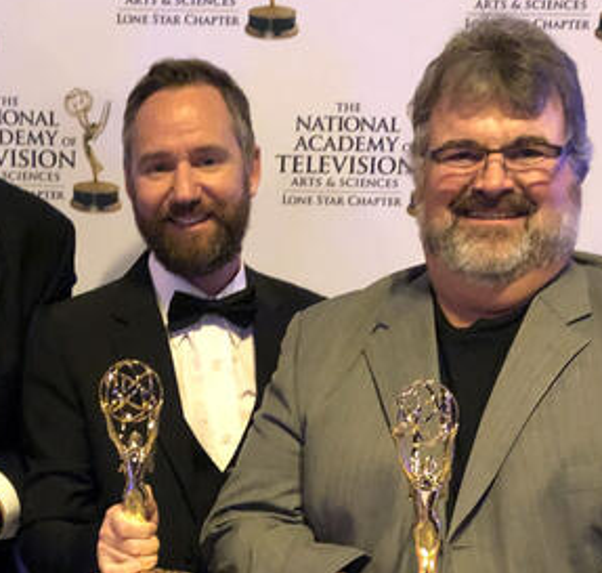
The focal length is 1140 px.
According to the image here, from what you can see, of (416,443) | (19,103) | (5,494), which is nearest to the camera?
(416,443)

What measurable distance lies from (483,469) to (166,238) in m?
0.83

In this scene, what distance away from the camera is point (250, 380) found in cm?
219

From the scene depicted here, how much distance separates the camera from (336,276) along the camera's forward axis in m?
2.82

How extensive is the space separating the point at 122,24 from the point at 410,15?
2.23ft

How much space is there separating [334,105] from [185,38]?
15.3 inches

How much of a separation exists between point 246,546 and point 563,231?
27.5 inches

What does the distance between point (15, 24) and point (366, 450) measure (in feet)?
5.01

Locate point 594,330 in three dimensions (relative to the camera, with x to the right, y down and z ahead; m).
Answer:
(0.45, 0.07, 1.80)

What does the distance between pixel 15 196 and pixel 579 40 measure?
1.38 m

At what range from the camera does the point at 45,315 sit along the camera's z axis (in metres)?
2.20

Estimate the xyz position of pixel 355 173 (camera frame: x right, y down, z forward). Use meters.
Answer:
(0.13, -0.27, 2.81)

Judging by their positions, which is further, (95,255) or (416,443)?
(95,255)

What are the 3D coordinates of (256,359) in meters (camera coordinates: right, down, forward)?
(-0.08, 0.14, 2.17)

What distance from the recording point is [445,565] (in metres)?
1.69

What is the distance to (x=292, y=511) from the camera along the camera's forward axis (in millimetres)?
1842

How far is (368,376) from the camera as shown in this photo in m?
1.86

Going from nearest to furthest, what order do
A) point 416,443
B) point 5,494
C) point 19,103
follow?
point 416,443 → point 5,494 → point 19,103

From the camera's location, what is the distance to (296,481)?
187 centimetres

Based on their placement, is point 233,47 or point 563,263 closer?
point 563,263

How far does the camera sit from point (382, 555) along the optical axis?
1.75 metres

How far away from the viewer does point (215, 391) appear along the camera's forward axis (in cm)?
217
